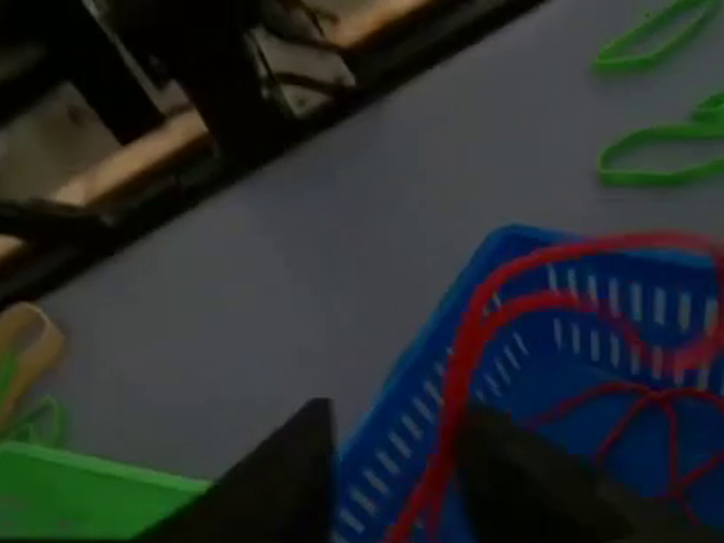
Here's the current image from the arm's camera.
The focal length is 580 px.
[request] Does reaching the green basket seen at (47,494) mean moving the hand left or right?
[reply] left
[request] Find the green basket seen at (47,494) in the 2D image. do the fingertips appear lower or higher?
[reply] higher
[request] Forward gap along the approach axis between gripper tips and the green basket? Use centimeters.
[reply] 11.1 cm
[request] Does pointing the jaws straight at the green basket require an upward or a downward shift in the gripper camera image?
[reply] down
